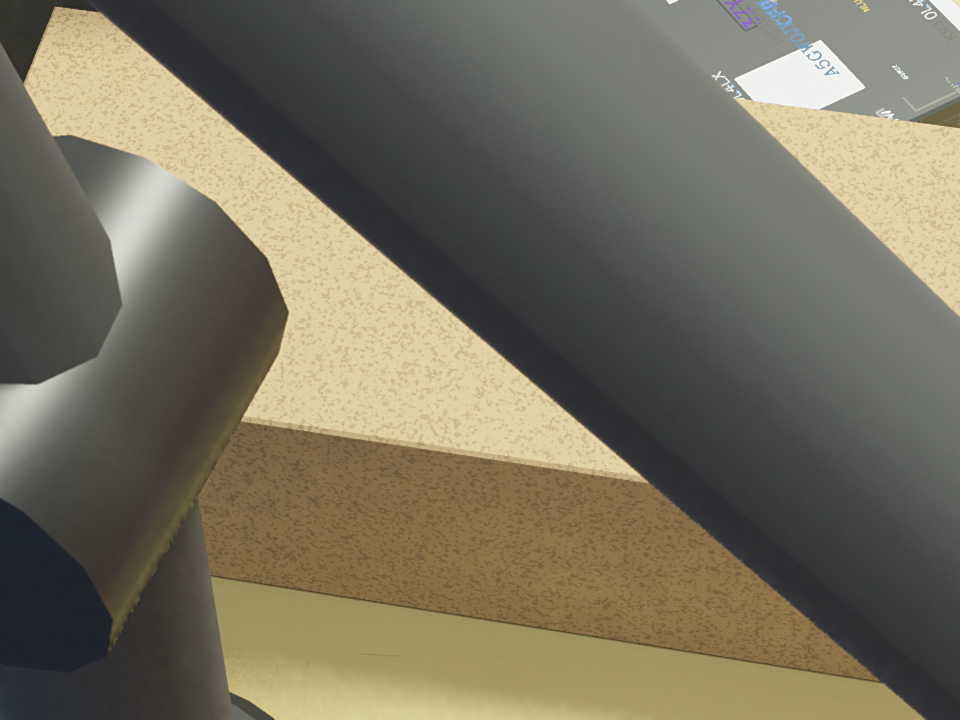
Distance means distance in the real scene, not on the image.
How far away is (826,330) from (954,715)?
0.199ft

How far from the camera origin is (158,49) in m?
0.259

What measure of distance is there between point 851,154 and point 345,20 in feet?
0.978

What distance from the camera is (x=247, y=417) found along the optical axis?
19.31 inches

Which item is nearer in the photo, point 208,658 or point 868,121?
point 208,658

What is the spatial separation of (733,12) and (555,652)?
0.179 m

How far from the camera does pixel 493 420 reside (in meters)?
0.490

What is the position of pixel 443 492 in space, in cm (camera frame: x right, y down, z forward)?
(-0.7, 2.7, 49.8)

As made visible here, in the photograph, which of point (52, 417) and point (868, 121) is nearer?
point (52, 417)

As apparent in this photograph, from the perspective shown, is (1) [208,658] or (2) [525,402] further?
(2) [525,402]

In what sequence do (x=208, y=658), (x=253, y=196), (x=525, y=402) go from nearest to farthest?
1. (x=208, y=658)
2. (x=525, y=402)
3. (x=253, y=196)

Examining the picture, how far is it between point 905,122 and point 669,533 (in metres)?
0.113

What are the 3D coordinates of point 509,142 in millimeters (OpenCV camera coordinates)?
(3, -23, 260)

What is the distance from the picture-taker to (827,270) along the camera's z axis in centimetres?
27.9

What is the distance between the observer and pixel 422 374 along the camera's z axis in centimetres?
49.7

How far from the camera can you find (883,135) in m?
0.537

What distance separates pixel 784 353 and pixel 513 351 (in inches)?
1.22

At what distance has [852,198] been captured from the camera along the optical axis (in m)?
0.526

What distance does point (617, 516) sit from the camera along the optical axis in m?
0.493

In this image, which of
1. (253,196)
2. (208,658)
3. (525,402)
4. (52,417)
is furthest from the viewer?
(253,196)

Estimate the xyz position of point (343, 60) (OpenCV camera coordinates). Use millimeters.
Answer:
(-14, -31, 253)

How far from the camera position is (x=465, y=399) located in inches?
19.41

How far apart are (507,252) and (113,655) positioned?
13.9 centimetres
